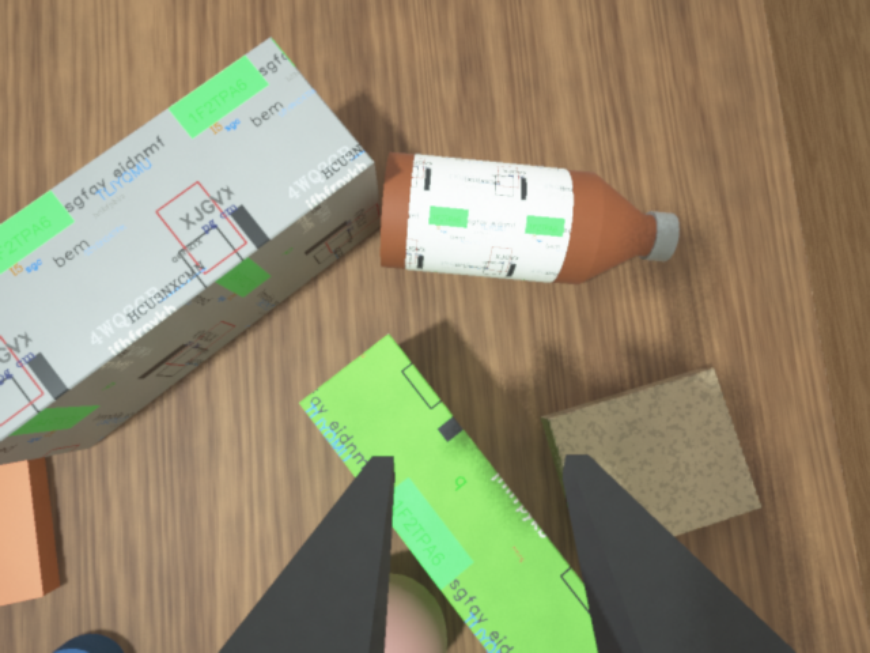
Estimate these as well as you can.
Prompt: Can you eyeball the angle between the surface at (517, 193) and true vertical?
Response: 80 deg

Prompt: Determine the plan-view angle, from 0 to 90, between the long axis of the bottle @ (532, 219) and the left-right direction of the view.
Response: 5 deg

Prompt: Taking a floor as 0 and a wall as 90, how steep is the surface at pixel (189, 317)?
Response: 90 deg

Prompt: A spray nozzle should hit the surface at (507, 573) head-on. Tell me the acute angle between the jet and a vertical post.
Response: 0 deg

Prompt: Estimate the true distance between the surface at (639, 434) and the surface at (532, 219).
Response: 15 cm

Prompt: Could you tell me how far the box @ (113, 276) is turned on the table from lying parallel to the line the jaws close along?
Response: 39 deg

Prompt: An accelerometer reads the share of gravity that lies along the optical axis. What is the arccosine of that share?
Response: 7 deg

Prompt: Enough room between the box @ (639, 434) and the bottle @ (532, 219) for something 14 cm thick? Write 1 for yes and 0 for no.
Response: 0

